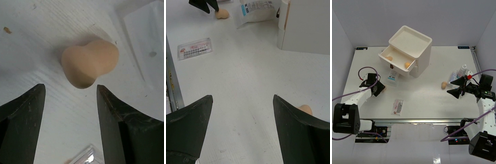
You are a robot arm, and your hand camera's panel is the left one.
Q1. Would a 0.03 m advance of the TCP along its approach vector fall short of the tan sponge seen at [89, 61]? Write 1 for yes and 0 for no.
A1. 0

Q2. How far laterally do the gripper fingers have to travel to be aligned with the tan sponge seen at [89, 61]? Measure in m. Digits only. Positive means right.
A2. 0.016

